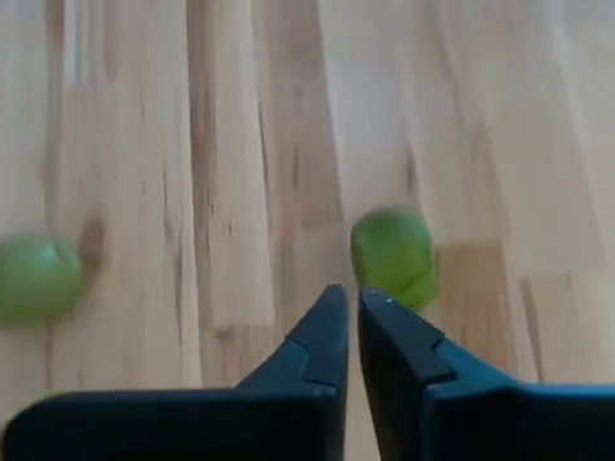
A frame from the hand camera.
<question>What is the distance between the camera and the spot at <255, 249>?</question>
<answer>Around 23.9 cm.</answer>
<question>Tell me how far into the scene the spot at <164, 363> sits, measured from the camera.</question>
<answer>23.4 cm.</answer>
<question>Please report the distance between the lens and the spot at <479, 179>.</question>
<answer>Approximately 22.7 cm.</answer>
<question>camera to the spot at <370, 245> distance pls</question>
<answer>Depth: 19.2 cm.</answer>
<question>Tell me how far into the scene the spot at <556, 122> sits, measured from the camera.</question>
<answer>22.7 cm, roughly.</answer>
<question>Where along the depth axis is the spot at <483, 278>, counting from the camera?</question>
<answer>I'd estimate 21.7 cm.</answer>
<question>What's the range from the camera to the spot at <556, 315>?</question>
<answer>20.8 cm from the camera.</answer>
